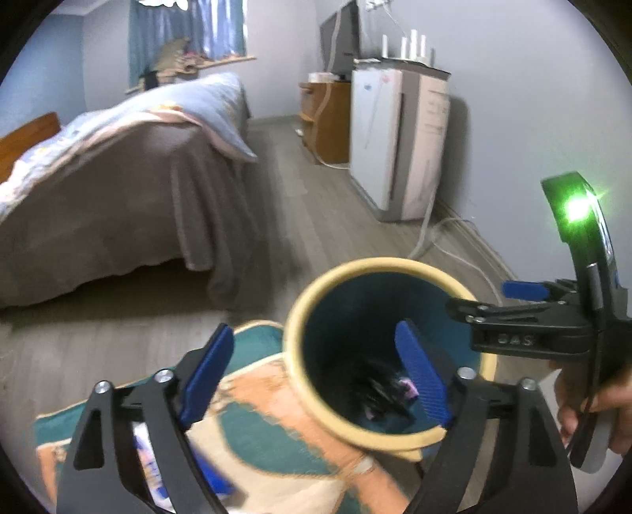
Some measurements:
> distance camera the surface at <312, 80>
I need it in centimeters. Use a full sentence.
In this image, the depth of the surface at <312, 80> is roughly 108.2 centimetres.
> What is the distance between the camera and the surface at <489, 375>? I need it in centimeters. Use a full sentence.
From the lens, the surface at <489, 375> is about 20.1 centimetres away.
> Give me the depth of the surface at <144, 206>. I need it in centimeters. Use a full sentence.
From the lens, the surface at <144, 206> is about 43.2 centimetres away.
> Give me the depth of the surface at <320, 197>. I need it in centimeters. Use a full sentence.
In camera coordinates, the surface at <320, 197> has a depth of 104.8 centimetres.
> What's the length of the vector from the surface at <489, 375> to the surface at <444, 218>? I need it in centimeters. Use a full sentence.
As the crow flies, the surface at <489, 375> to the surface at <444, 218> is 79.9 centimetres.
